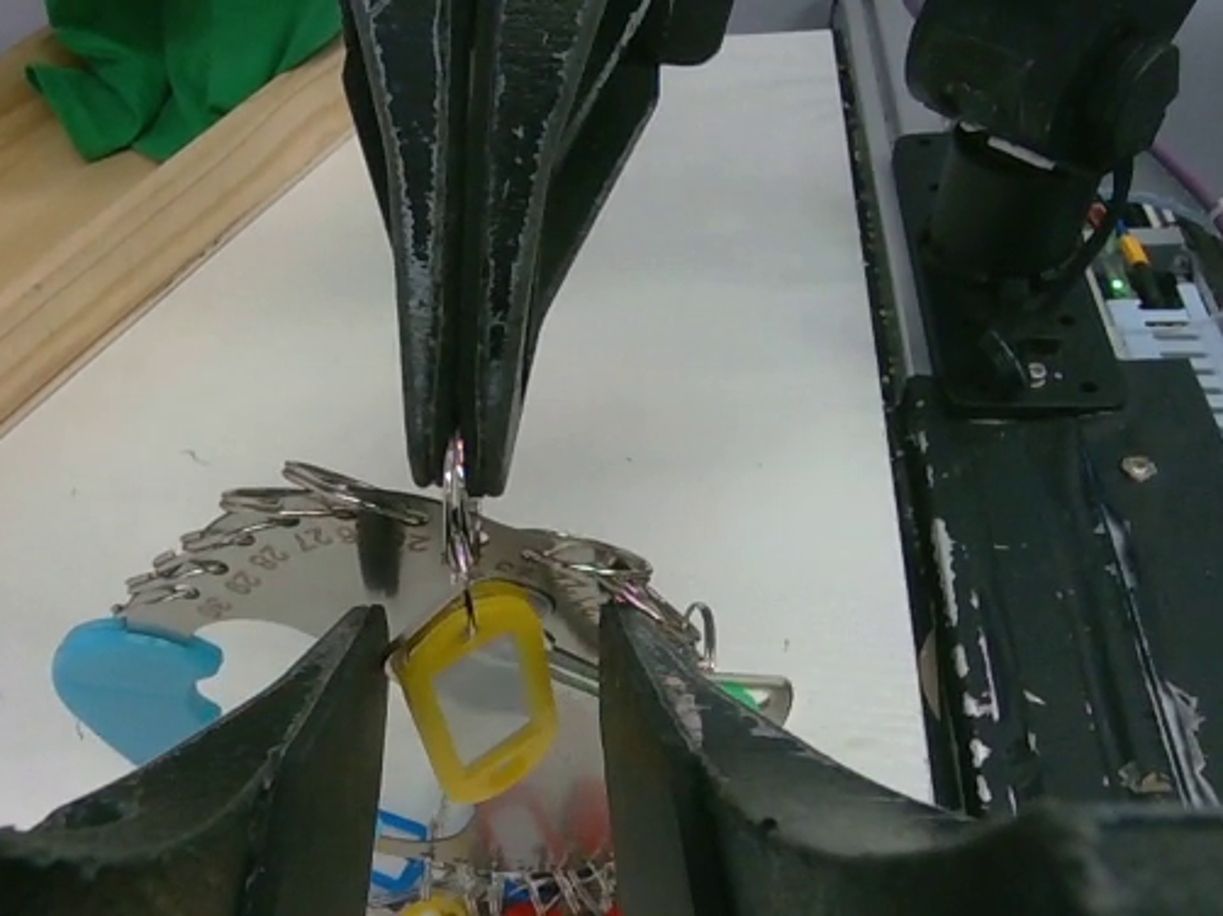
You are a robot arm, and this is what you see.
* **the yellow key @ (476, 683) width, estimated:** 21 mm
